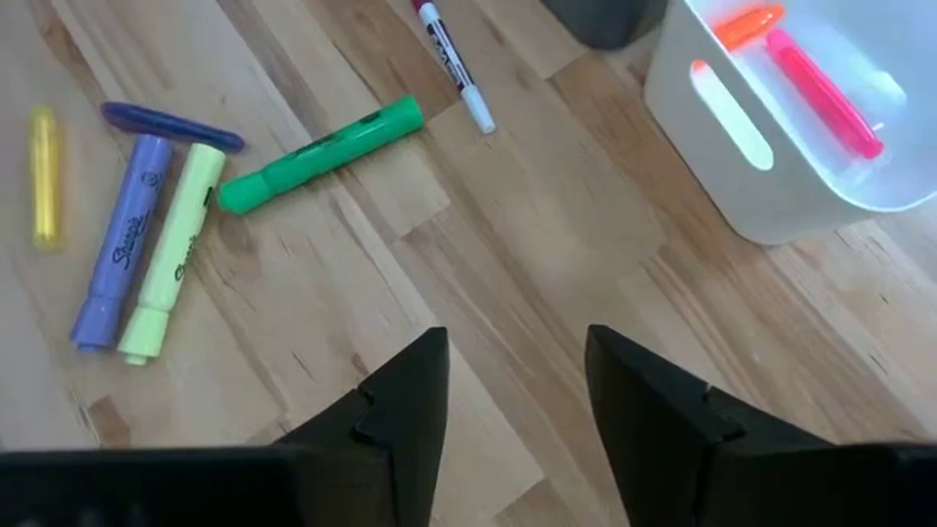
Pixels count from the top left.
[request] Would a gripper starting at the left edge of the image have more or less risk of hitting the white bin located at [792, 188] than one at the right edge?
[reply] Less.
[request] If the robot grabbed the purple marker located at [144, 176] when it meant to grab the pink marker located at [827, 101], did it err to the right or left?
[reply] Left.
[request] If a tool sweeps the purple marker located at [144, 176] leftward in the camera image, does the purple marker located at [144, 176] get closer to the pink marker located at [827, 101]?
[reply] No.
